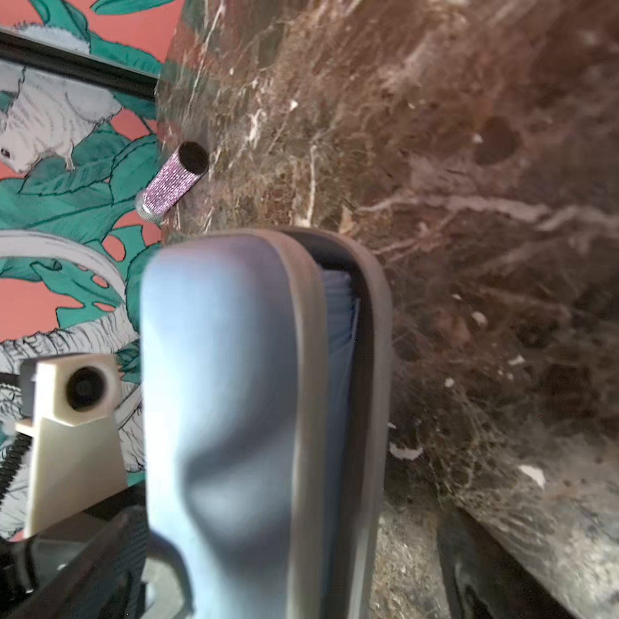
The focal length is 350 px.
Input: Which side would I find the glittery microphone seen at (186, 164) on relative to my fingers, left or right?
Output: Left
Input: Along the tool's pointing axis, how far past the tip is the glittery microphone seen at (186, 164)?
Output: About 14.0 inches
